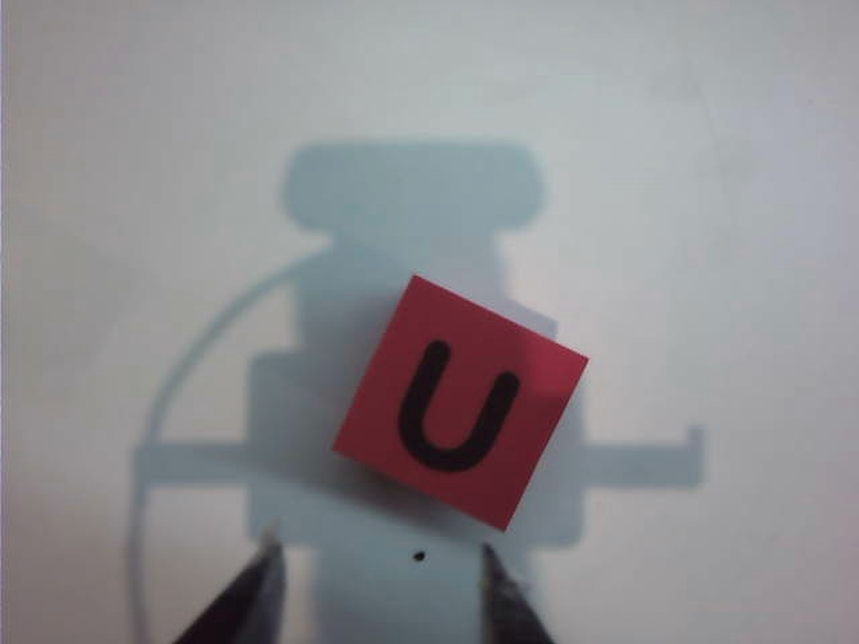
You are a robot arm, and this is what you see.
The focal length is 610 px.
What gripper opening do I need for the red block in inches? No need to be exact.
Roughly 2 in.
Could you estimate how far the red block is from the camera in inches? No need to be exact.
Looks like 6 in.
